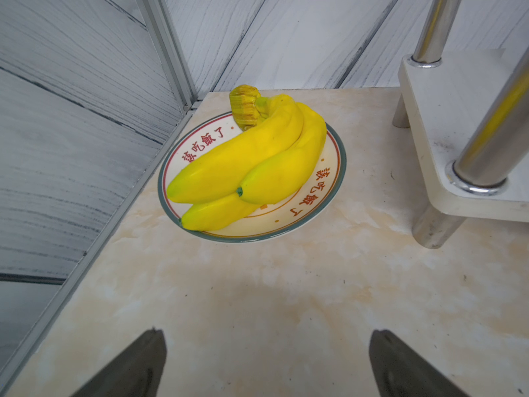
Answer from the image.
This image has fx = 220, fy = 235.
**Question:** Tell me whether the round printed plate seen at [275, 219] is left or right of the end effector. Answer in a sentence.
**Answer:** Measured against the claw, the round printed plate seen at [275, 219] lies right.

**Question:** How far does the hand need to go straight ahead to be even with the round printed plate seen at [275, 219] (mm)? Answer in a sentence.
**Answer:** The approach depth from the fingertips to the round printed plate seen at [275, 219] is about 110 millimetres.

